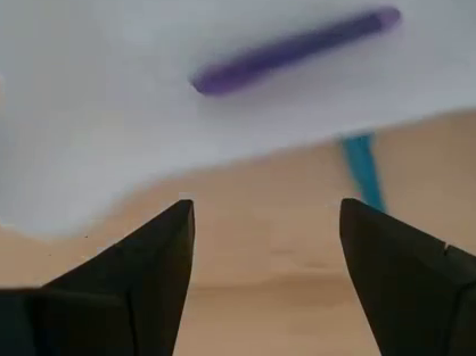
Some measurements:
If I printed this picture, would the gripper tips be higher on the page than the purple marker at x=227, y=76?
No.

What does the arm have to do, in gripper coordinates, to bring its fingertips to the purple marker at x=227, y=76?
0.014 m left, then 0.032 m up, then 0.071 m forward.

